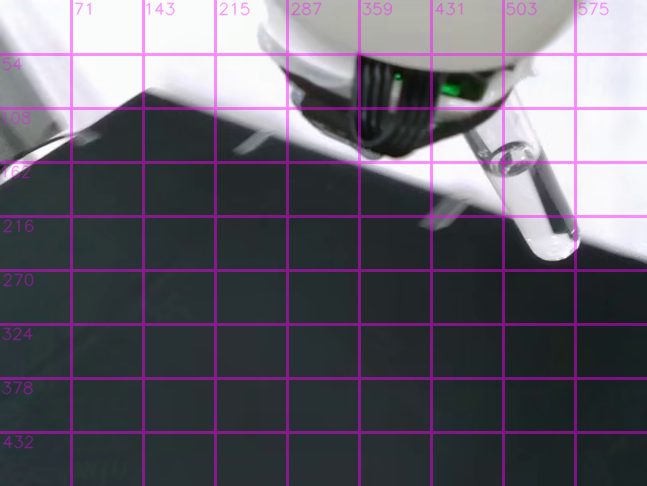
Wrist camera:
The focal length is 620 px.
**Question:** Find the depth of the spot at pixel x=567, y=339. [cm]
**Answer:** About 43.4 cm.

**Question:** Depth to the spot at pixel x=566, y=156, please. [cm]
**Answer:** About 48.5 cm.

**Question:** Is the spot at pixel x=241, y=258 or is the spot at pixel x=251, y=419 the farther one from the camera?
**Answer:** The spot at pixel x=241, y=258.

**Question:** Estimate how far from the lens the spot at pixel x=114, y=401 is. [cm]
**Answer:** About 49.2 cm.

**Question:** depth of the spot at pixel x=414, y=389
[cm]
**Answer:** About 43.4 cm.

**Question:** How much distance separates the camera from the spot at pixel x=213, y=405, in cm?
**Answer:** About 46.6 cm.

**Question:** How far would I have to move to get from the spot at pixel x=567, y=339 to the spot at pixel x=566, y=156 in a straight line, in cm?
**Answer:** About 14.5 cm.

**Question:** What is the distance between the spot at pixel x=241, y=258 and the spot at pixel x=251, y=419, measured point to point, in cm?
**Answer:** About 17.5 cm.

